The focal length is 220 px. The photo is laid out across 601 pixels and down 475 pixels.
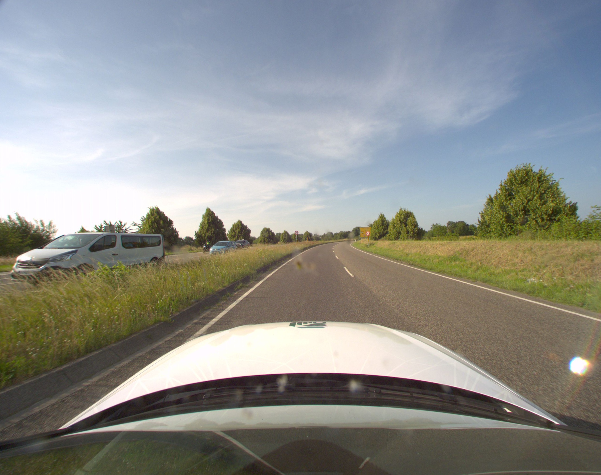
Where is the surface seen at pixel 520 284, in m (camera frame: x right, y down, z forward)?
(6.53, 1.44, 6.79)

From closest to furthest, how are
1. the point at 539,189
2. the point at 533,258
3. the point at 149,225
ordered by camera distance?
the point at 533,258, the point at 539,189, the point at 149,225

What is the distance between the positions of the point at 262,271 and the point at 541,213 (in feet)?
59.8

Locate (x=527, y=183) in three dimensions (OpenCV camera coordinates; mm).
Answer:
(15789, -3697, 15942)

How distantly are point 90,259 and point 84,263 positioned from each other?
0.27 metres

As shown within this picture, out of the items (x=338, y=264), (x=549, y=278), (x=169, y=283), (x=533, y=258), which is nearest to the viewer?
(x=169, y=283)

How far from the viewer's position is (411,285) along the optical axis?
7.51 m

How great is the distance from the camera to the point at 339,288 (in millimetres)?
7029

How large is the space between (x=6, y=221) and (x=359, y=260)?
50086 mm

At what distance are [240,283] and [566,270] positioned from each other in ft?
33.8

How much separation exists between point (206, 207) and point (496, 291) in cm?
5488

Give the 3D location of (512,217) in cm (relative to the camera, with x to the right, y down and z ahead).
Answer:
(1470, -130, 1589)

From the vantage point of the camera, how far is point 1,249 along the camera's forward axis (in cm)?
2668

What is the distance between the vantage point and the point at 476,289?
674cm

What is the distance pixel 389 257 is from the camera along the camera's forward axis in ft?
60.2

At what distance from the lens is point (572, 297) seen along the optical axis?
530 centimetres

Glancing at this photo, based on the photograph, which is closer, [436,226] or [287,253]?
[287,253]

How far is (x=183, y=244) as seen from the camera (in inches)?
2077

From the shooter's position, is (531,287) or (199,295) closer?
(199,295)

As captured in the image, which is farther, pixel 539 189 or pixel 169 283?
pixel 539 189

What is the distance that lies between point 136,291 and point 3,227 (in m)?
41.4

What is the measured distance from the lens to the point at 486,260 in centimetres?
1044

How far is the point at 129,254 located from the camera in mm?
10228
